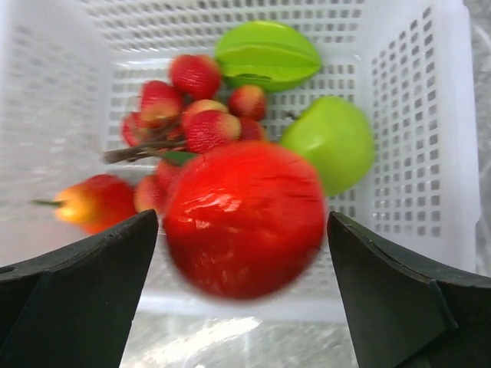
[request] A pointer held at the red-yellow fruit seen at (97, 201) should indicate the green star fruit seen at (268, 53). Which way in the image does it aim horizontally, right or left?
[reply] Right.
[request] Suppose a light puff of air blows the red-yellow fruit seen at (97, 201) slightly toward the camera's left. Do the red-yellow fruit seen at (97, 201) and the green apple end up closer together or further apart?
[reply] Further apart.
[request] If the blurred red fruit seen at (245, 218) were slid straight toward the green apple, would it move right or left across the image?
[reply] Right.
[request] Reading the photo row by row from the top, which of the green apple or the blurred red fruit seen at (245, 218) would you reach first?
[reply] The green apple.
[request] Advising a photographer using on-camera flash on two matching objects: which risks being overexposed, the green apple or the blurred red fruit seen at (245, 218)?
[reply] The blurred red fruit.
